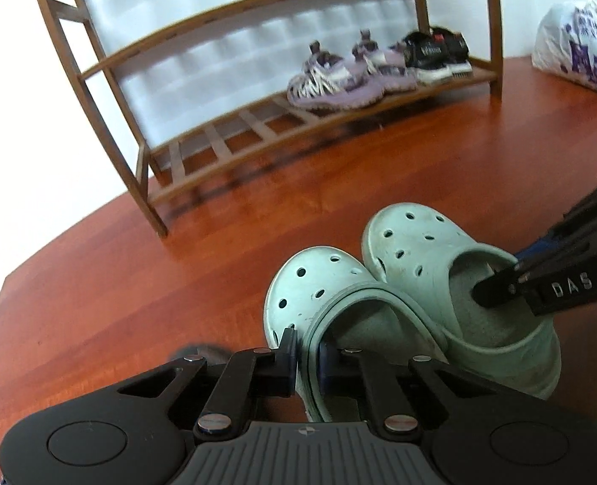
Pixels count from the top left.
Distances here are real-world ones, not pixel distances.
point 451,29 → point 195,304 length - 0.868 m
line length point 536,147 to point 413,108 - 0.237 m
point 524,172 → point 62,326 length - 0.668 m
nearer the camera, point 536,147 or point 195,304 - point 195,304
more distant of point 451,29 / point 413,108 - point 451,29
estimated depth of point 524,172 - 0.342 m
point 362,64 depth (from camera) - 0.402 m
